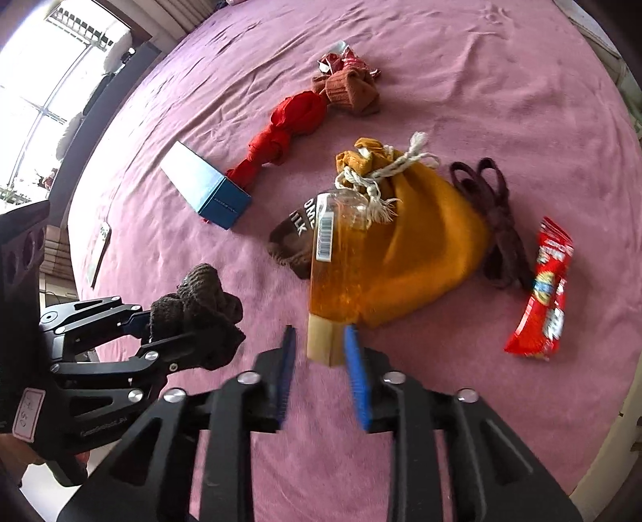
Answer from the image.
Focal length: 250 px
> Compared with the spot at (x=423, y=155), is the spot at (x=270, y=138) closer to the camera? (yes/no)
no
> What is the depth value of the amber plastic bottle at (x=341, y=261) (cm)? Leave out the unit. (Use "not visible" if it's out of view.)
16.0
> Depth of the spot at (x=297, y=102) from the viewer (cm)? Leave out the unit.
20.6
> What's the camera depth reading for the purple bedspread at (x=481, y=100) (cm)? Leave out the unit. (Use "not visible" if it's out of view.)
17.4
